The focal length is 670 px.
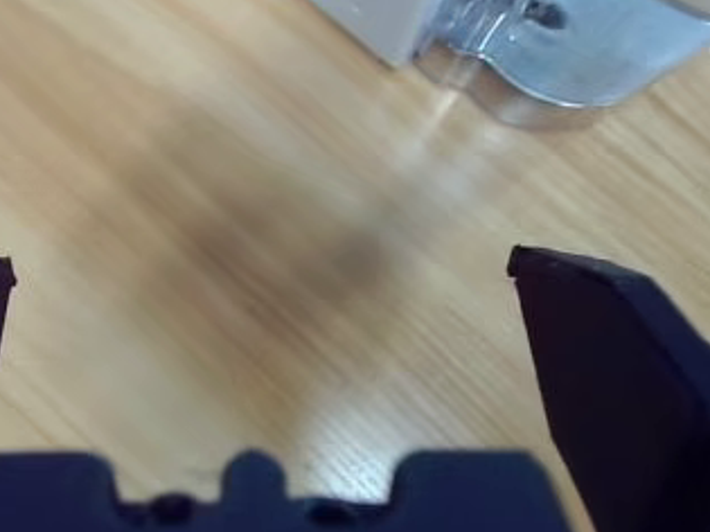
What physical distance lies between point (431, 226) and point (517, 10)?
0.248 feet

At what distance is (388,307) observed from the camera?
0.24 meters

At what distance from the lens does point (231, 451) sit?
0.23 metres

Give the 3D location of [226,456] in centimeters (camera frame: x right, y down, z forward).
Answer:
(-4.4, 6.6, 22.5)

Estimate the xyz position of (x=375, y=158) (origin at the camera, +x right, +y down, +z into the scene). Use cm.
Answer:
(0.7, -3.8, 24.4)

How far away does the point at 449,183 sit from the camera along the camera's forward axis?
0.807 ft

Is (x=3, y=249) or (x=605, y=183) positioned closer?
(x=3, y=249)

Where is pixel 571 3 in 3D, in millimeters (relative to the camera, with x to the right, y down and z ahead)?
(54, -67, 185)

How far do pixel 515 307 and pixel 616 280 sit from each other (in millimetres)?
144

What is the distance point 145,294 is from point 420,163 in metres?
0.11

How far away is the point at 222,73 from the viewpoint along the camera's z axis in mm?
242

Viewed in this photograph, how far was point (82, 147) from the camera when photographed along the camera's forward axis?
233mm

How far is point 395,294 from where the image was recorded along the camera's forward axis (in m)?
0.24

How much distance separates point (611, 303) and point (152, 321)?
0.549 feet

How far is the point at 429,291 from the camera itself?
240 mm

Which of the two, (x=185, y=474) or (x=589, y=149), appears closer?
(x=185, y=474)

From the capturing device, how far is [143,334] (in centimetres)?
22.7

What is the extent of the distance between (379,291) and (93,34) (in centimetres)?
14.1

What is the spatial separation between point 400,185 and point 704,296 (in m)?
0.11

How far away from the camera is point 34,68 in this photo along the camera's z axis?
234mm
